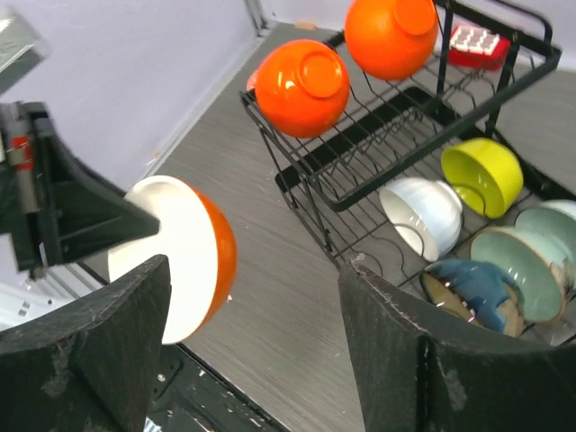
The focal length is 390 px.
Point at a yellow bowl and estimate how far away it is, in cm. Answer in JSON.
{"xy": [480, 164], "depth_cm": 51.2}
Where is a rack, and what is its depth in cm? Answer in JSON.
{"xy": [408, 117], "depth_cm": 67.3}
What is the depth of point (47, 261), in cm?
25.7
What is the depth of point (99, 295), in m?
0.103
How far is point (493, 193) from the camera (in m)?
0.518
